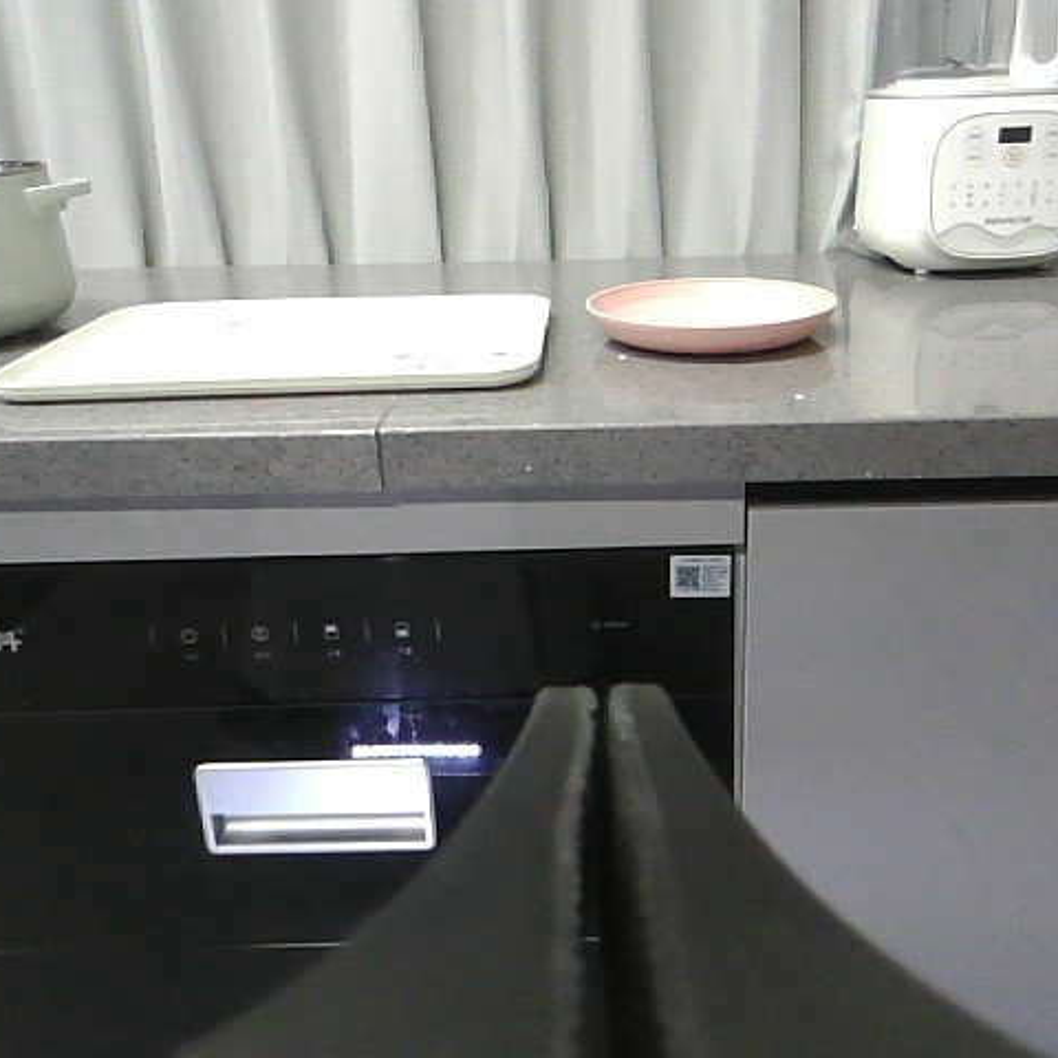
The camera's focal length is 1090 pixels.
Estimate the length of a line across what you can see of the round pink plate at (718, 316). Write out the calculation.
Actual size: about 17.3 cm
Edge pixels: (594, 316), (827, 316)
Size in the image = 827 - 594 = 233 px
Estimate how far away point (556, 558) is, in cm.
71.5
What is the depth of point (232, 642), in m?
0.740
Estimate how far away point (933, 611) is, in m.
0.719
